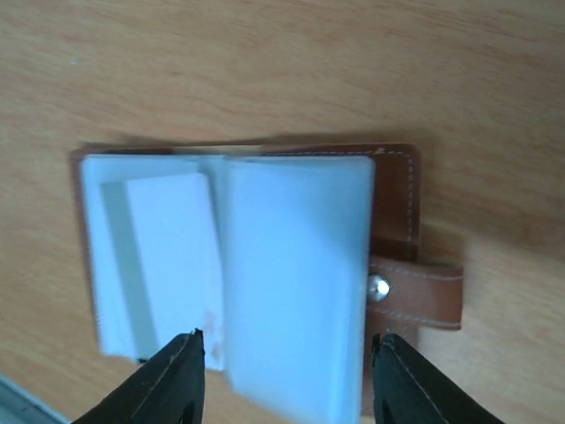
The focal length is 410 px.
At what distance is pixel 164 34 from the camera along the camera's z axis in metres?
0.165

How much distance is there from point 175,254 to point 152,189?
0.094ft

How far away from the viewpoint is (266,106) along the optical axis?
0.507 feet

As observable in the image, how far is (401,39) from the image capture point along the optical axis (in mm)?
132

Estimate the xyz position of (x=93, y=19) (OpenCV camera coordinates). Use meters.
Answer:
(-0.083, -0.085, 0.177)

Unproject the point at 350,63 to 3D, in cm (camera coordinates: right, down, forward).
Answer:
(2.4, -5.2, 14.0)

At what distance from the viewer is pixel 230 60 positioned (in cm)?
15.7

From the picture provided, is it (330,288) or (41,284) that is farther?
(41,284)

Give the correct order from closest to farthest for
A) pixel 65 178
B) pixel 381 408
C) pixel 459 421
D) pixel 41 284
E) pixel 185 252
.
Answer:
pixel 459 421, pixel 381 408, pixel 185 252, pixel 65 178, pixel 41 284

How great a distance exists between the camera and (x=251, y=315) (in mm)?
156

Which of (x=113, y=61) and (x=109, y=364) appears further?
(x=109, y=364)

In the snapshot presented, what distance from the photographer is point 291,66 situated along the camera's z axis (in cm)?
14.8

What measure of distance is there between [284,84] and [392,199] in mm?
58

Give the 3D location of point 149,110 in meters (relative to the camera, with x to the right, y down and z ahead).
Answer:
(-0.057, -0.044, 0.175)

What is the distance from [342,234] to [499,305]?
0.197 feet

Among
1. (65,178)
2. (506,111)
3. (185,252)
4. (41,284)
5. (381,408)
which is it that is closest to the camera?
(381,408)

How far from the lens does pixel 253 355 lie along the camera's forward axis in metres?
0.158

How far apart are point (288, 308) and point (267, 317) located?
1.1 cm

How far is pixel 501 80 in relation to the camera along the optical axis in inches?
4.88

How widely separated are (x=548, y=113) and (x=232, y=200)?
108 millimetres

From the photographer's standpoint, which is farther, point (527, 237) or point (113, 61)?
point (113, 61)

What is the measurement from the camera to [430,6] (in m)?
0.127

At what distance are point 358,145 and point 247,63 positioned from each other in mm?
54
